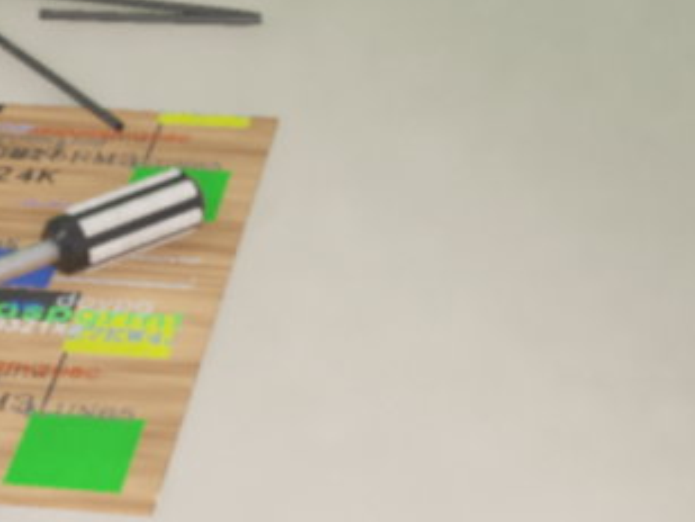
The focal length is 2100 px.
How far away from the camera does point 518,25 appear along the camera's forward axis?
984mm

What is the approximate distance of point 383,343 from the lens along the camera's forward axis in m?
0.766

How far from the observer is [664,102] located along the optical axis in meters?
0.919

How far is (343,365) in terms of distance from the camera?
0.754 meters

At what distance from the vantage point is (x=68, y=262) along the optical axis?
78.8 cm

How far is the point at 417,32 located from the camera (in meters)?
0.980

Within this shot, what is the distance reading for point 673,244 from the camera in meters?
0.822
